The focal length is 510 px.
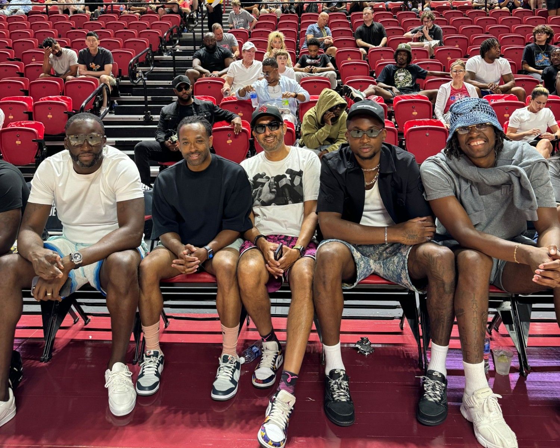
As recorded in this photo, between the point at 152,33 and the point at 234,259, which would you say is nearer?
the point at 234,259

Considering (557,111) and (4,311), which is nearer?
(4,311)

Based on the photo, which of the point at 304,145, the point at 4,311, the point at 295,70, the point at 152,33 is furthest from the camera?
the point at 152,33

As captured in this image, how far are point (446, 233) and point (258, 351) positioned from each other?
1230 millimetres

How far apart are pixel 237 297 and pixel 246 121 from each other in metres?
3.58

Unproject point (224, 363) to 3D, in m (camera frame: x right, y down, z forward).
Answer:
(-0.28, 0.71, 2.61)

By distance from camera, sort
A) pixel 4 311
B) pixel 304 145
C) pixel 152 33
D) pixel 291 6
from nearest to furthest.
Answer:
1. pixel 4 311
2. pixel 304 145
3. pixel 152 33
4. pixel 291 6

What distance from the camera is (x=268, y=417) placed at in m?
2.23

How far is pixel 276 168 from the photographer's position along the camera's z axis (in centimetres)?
300

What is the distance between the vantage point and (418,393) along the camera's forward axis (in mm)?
2535

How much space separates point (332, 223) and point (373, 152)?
0.42m

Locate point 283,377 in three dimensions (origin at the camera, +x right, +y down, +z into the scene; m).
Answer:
(0.02, 0.71, 2.39)

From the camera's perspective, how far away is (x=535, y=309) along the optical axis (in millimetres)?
3088

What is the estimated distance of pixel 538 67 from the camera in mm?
7613

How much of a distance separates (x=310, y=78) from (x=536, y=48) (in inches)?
142

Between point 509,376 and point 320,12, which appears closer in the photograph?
point 509,376

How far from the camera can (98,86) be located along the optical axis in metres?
6.94

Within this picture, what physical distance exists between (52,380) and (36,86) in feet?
18.4

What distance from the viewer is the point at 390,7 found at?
11133 millimetres

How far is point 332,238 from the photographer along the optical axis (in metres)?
2.69

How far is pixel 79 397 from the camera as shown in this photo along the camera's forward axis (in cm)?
254

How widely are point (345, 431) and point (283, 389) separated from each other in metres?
0.33

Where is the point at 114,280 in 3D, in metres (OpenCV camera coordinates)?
(-0.83, 0.28, 2.56)
